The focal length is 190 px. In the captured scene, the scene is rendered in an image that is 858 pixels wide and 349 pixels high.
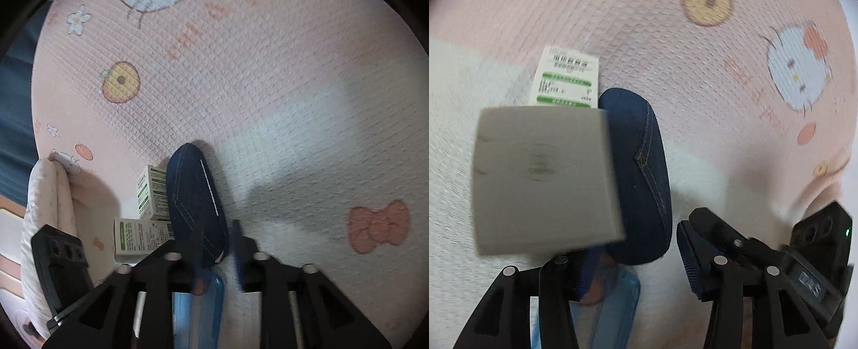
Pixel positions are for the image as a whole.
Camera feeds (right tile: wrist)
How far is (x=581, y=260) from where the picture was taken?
0.079 meters

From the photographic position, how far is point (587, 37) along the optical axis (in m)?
0.119

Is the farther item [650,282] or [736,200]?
[736,200]

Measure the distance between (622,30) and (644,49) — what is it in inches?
1.16

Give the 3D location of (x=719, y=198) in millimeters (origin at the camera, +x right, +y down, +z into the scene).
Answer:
(111, 34, 253)

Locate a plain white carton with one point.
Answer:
(541, 176)

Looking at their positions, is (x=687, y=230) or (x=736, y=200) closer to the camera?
(x=687, y=230)

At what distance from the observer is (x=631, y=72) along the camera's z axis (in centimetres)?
15.8

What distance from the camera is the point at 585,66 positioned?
4.46 inches

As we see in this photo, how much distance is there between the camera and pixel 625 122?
0.140 metres

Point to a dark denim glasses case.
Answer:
[638, 176]

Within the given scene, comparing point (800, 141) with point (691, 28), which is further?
point (800, 141)

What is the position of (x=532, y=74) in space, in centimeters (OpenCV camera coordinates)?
(-9.7, -8.8, 12.2)

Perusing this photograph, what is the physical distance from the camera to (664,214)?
13.1 cm

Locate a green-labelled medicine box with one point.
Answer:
(566, 80)

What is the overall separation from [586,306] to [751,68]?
0.294 m

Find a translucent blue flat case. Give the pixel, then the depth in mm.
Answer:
(617,313), 118 mm

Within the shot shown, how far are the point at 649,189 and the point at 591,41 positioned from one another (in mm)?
133

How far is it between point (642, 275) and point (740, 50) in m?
0.252

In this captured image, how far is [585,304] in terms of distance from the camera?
0.350ft

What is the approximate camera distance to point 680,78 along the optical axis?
17.3 cm
